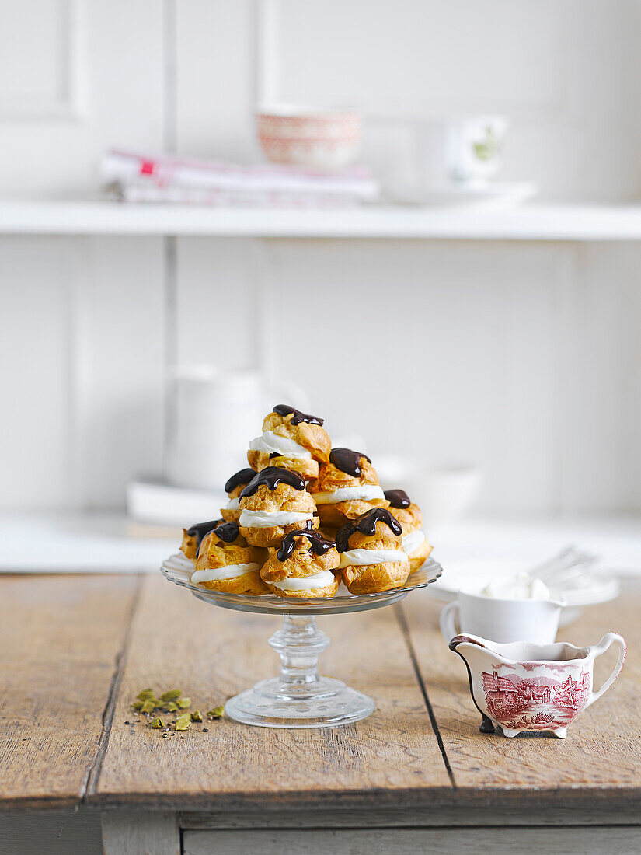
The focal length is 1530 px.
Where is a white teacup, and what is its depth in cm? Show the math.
Location: (501, 618)
Opposite edges: (440, 615), (558, 621)
Apparent size = sqrt((558 - 440)**2 + (621 - 615)**2) = 118 px
Real size ~ 10.6 cm
Depth = focal length * real size / apparent size = 1530 * 10.6 / 118 = 137.4 cm
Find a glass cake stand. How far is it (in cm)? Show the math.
Location: (299, 650)
Opposite edges: (161, 571), (433, 581)
Apparent size = sqrt((433 - 161)**2 + (581 - 571)**2) = 272 px
Real size ~ 23.5 cm
Depth = focal length * real size / apparent size = 1530 * 23.5 / 272 = 132.2 cm
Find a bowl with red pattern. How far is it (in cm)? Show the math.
Location: (309, 136)
Opposite edges: (256, 130), (360, 141)
Apparent size = sqrt((360 - 256)**2 + (141 - 130)**2) = 105 px
Real size ~ 12.2 cm
Depth = focal length * real size / apparent size = 1530 * 12.2 / 105 = 177.8 cm
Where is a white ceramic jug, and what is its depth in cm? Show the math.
Location: (533, 682)
Opposite edges: (470, 682), (615, 678)
Apparent size = sqrt((615 - 470)**2 + (682 - 678)**2) = 145 px
Real size ~ 11.9 cm
Depth = focal length * real size / apparent size = 1530 * 11.9 / 145 = 125.6 cm
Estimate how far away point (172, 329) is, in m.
1.945
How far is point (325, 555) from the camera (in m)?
1.233
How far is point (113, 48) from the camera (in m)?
1.896
